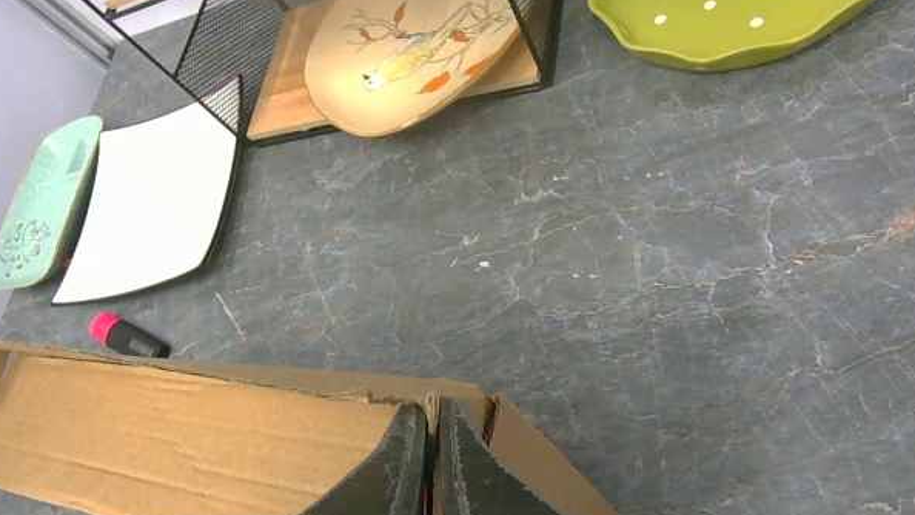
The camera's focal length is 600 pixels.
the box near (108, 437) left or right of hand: Left.
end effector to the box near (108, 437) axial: 1.7in.
